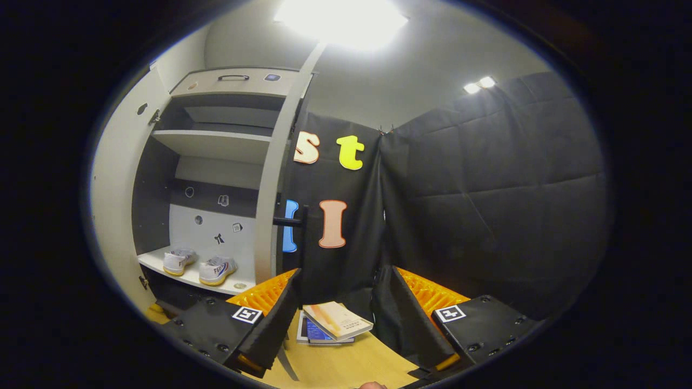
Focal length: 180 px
- Relative to the camera, is the cabinet at (216,146) farther off than the shoes at (215,272)? (Y/N)
- Y
- what is distance of the spot at pixel (468,132) to the camera
A rough figure will do.
- 581 mm
- Who's farther from the camera here, the spot at pixel (372,175) or the spot at pixel (294,233)?
- The spot at pixel (372,175)
- Is the spot at pixel (206,139) or is the spot at pixel (299,203) the farther one from the camera?
- The spot at pixel (299,203)
- Estimate depth: the spot at pixel (326,72). A rough figure will do.
- 1026 mm
- Looking at this photo, what's the depth of the spot at pixel (483,173)? A rough figure will do.
- 507 mm
- What's the straight distance from the shoes at (215,272) over to the cabinet at (216,146)? A rough figure will do.
- 417 mm
